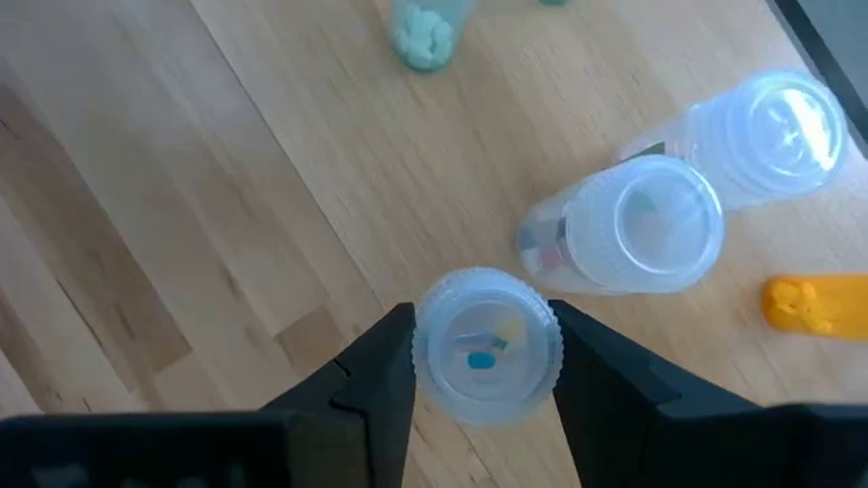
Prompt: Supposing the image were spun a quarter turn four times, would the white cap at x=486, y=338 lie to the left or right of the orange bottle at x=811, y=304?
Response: Left.

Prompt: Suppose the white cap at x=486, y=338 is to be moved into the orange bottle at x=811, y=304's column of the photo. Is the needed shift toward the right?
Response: Yes.

